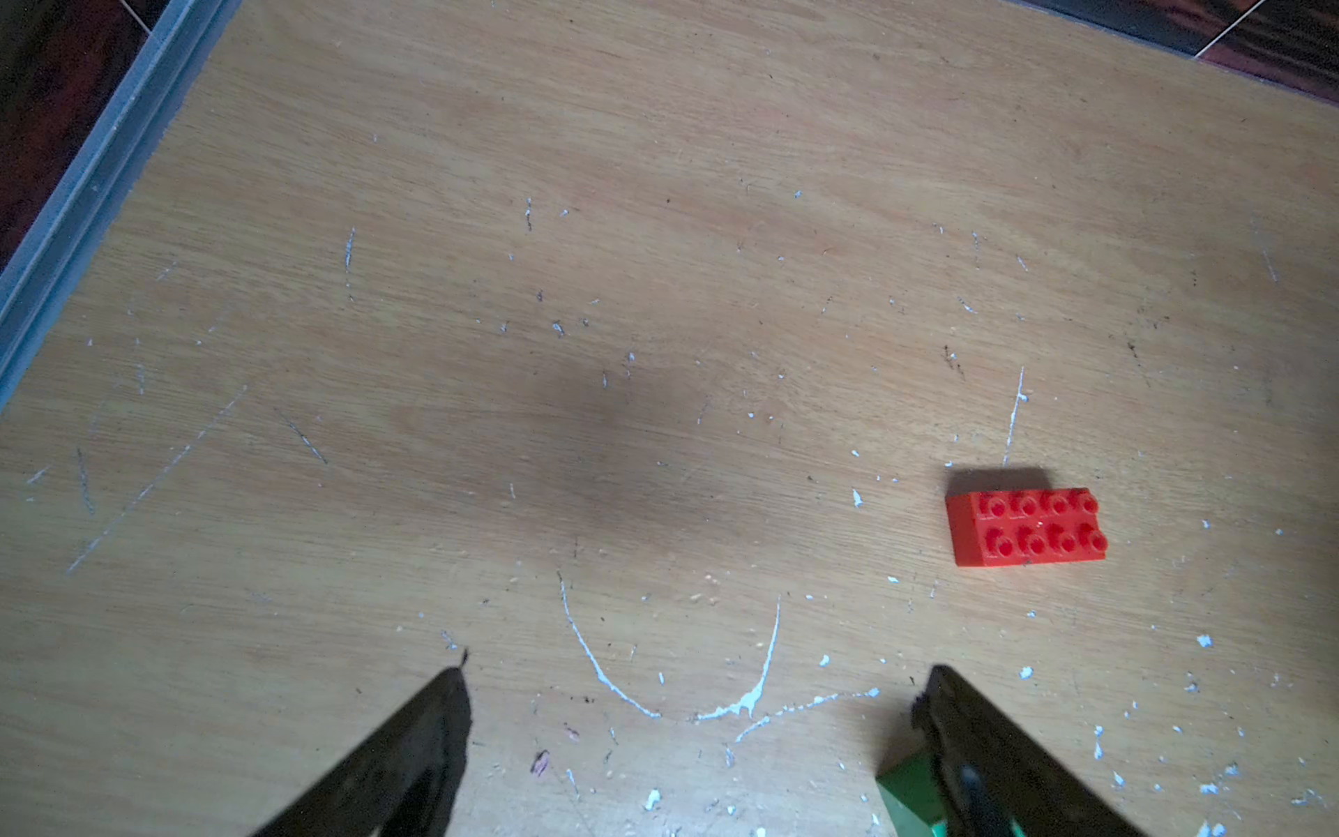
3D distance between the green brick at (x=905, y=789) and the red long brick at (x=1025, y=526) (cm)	12.1
